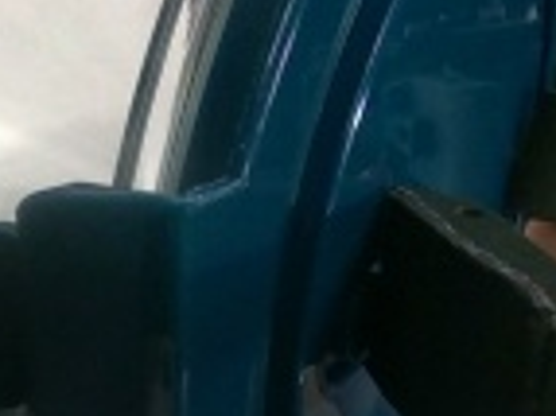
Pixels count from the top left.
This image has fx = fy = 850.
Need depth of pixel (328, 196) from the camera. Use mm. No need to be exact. 99
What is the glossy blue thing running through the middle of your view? It's a smooth, shiny blue panel or casing with ridges along it, but I can't tell what it belongs to.
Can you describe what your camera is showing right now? I see a blurry close-up of a shiny blue surface with curved ridges, dark blocky parts at the lower left and right, and a bright pale area at the upper left.
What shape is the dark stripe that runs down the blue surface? It's a long, narrow band that curves gently.
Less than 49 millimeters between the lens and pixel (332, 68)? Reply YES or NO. NO
